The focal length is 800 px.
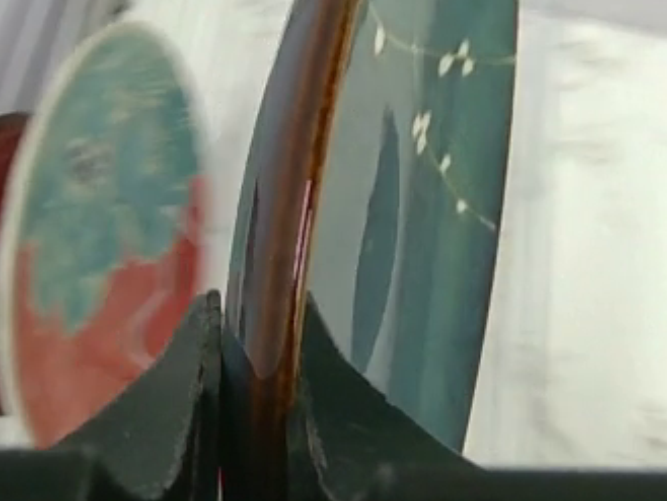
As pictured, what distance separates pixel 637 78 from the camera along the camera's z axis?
0.55 m

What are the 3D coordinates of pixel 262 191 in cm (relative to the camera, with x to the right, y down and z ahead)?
(-0.9, -0.7, 9.9)

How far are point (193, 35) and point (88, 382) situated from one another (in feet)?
0.93

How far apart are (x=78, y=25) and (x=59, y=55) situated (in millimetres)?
29

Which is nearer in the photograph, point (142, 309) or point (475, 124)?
point (475, 124)

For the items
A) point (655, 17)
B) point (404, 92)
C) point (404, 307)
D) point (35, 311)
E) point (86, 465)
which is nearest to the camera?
point (86, 465)

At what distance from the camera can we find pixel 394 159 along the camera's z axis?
204mm

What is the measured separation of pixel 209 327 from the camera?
0.12 m

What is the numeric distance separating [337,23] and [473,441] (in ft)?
1.29

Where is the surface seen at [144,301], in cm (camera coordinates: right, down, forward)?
(-10.5, 2.8, 43.6)

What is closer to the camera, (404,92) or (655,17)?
(404,92)

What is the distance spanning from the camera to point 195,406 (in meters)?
0.09

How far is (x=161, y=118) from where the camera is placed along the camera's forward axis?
1.444 ft

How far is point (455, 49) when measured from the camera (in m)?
0.22

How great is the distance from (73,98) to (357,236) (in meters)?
0.21

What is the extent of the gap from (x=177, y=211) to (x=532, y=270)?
0.22 meters

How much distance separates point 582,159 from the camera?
524 mm

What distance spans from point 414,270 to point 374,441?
148mm

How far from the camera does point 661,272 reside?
1.631 feet

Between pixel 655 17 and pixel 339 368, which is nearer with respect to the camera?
pixel 339 368

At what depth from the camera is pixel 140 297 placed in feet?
1.42

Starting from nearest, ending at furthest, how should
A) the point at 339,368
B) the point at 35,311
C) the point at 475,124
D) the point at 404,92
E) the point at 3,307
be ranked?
the point at 339,368 < the point at 404,92 < the point at 475,124 < the point at 3,307 < the point at 35,311

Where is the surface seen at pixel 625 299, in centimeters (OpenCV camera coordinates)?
(17.3, 2.8, 49.2)
